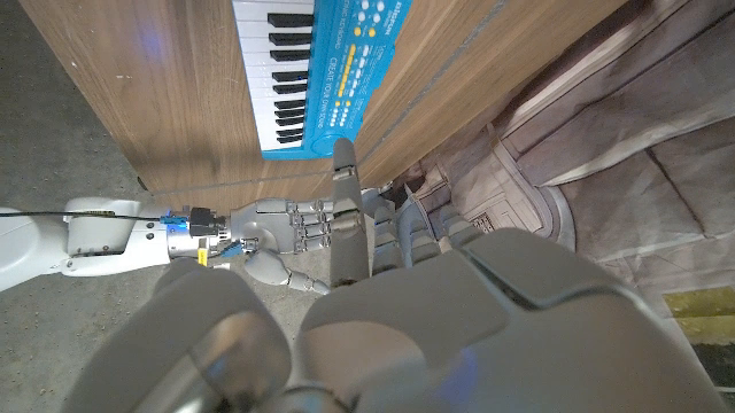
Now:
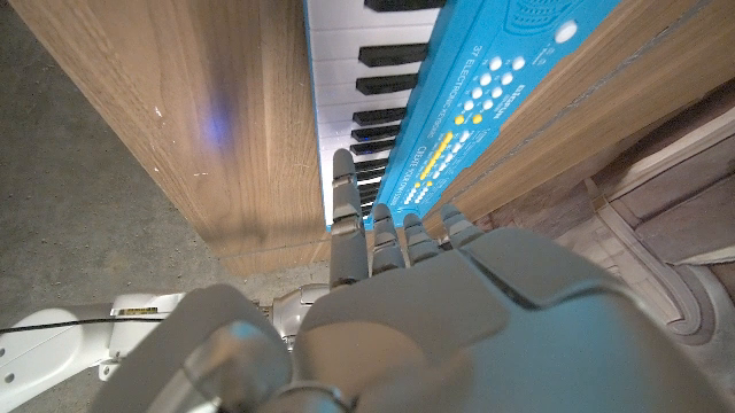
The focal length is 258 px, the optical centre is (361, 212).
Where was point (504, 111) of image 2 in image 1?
[392, 28]
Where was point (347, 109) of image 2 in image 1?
[261, 8]
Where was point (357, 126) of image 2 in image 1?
[273, 29]
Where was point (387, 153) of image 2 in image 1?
[305, 64]
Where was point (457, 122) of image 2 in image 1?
[356, 33]
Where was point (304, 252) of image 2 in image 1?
[246, 194]
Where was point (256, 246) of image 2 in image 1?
[193, 180]
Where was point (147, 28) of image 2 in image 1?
out of view
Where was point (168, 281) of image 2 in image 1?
hidden
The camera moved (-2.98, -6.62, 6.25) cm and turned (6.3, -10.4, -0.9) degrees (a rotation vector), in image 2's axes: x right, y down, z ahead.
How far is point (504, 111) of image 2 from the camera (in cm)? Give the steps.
In image 1: (392, 28)
Lens distortion: small, but non-square pixels can throw off triangulation
Depth by eye ≈ 19.5 cm
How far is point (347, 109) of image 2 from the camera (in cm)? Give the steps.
In image 1: (261, 8)
Lens distortion: small, but non-square pixels can throw off triangulation
Depth by eye ≈ 17.9 cm
